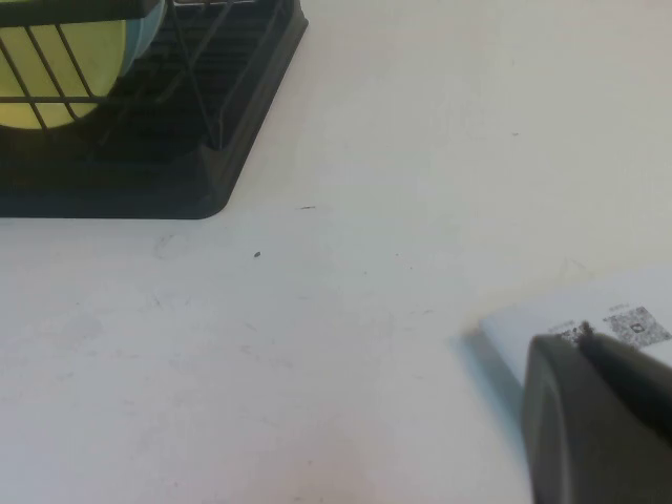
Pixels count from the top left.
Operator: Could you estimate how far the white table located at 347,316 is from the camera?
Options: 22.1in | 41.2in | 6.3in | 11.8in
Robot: 11.8in
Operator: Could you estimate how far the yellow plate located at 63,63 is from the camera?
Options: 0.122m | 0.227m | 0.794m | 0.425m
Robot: 0.425m
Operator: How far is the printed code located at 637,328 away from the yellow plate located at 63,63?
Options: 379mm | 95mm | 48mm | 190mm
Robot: 379mm
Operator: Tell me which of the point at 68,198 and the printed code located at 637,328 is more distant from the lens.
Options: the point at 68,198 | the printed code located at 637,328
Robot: the point at 68,198
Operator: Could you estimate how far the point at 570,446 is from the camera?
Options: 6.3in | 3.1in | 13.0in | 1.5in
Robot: 3.1in
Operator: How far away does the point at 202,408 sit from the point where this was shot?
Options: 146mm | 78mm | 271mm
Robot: 271mm
